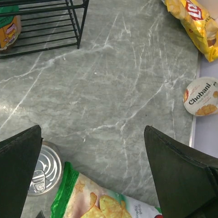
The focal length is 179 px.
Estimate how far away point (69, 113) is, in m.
0.39
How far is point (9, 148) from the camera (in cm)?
9.6
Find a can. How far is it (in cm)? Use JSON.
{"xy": [43, 170], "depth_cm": 26.1}
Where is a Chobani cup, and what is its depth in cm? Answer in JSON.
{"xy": [204, 96], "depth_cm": 41.4}
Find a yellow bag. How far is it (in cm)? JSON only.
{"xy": [195, 25], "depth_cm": 40.3}
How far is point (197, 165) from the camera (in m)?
0.07
